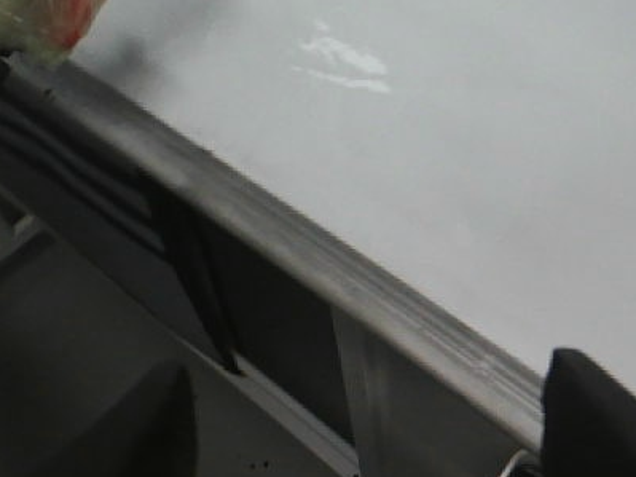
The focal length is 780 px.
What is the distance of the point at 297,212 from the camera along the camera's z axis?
0.266 metres

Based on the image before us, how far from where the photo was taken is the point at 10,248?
1.285 metres

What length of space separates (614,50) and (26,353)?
121.5 cm

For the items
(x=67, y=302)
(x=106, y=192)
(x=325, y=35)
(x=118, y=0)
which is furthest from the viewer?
(x=67, y=302)

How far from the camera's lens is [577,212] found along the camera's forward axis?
0.213 meters

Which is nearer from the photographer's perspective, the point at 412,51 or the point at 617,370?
the point at 617,370

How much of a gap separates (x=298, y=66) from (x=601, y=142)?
0.104 meters

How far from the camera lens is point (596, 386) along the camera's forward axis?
0.319 ft

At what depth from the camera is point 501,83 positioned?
0.222 m

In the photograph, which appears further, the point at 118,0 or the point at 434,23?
the point at 118,0

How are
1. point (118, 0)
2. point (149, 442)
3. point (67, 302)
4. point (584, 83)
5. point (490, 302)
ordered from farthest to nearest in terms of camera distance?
1. point (67, 302)
2. point (118, 0)
3. point (490, 302)
4. point (584, 83)
5. point (149, 442)

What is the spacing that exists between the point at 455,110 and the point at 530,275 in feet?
0.176

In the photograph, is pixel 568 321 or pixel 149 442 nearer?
pixel 149 442

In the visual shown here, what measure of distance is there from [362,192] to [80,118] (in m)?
0.128

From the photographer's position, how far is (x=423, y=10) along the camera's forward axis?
23.4 cm

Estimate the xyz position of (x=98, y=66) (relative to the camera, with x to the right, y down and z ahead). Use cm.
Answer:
(-8.6, -6.8, 31.2)

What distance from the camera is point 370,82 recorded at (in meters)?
0.246

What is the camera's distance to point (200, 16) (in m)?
0.282

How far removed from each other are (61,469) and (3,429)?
4.071ft

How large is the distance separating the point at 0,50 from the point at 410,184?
0.467ft

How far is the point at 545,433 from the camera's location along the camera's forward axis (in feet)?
0.371

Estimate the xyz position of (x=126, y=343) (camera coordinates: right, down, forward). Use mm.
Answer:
(-294, 161, 1246)

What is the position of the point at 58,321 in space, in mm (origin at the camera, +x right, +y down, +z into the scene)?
(-410, 130, 1288)
